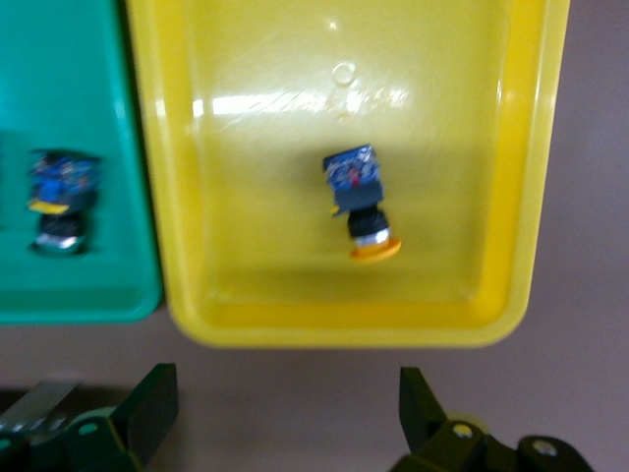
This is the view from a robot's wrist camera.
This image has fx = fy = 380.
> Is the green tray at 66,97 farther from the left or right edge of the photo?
Right.
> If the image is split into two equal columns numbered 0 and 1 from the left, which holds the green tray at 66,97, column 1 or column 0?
Column 0.
